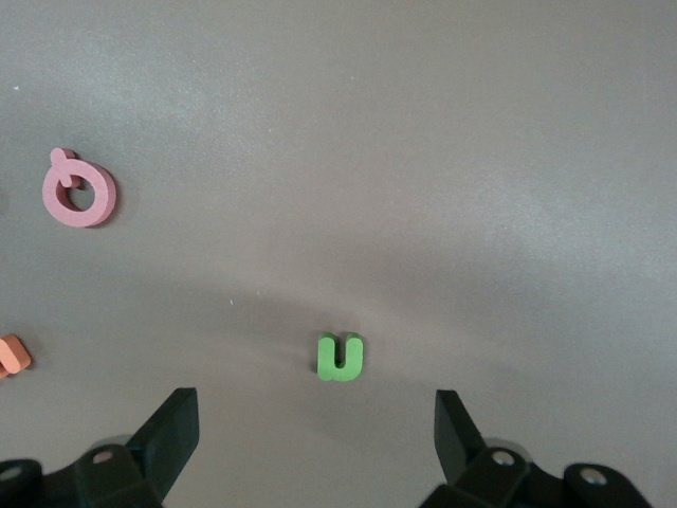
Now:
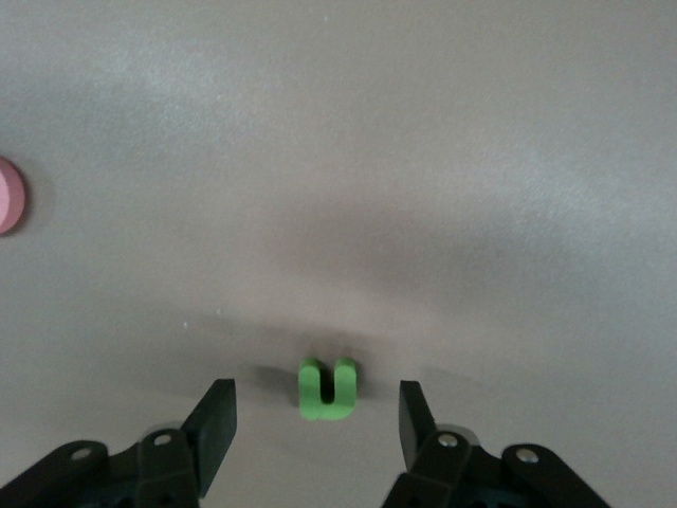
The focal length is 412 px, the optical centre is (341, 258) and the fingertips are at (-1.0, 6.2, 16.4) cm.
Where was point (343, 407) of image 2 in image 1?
[352, 371]
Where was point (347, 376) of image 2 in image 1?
[356, 345]
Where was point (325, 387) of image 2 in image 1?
[338, 354]
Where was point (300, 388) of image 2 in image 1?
[319, 355]
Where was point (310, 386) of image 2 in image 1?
[326, 354]
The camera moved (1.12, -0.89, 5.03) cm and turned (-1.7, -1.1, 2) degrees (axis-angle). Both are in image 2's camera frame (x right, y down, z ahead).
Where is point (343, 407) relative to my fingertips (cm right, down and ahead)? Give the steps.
Match in image 1: (352, 371)
Lens distortion: small
With the camera's turn undone = (352, 371) rotated by (1.7, 1.1, -2) degrees = (364, 357)
Shift in y = 357 - 407 = -50 px
Pixels from centre = 357 - 258 = 99 px
Depth = (focal length * move down - pixels from centre * move ahead) / shift = (412 * (-0.89) - 99 * 5.03) / (-50) = (-366.68 - 497.97) / (-50) = -864.65 / (-50) = 17.3 cm
Right of the camera = (x - centre x) * depth / focal length = (343 - 341) * 17.3 / 412 = 0.1 cm
Down from the camera = (y - centre y) * depth / focal length = (407 - 258) * 17.3 / 412 = 6.3 cm
From the fingertips = (right, down, depth) - fingertips = (0.1, 6.3, 17.3) - (-1.0, 6.2, 16.4) = (1.1, 0.1, 0.9) cm
Between the fingers? maybe
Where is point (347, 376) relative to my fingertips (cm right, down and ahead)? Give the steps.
Match in image 1: (356, 345)
Lens distortion: small
With the camera's turn undone = (356, 345) rotated by (1.7, 1.1, -2) degrees = (367, 332)
Shift in y = 332 - 376 = -44 px
Pixels from centre = 332 - 258 = 74 px
Depth = (focal length * move down - pixels from centre * move ahead) / shift = (412 * (-0.89) - 74 * 5.03) / (-44) = (-366.68 - 372.22) / (-44) = -738.9 / (-44) = 16.8 cm
Right of the camera = (x - centre x) * depth / focal length = (347 - 341) * 16.8 / 412 = 0.2 cm
Down from the camera = (y - centre y) * depth / focal length = (376 - 258) * 16.8 / 412 = 4.8 cm
From the fingertips = (right, down, depth) - fingertips = (0.2, 4.8, 16.8) - (-1.0, 6.2, 16.4) = (1.2, -1.4, 0.4) cm
Between the fingers? maybe
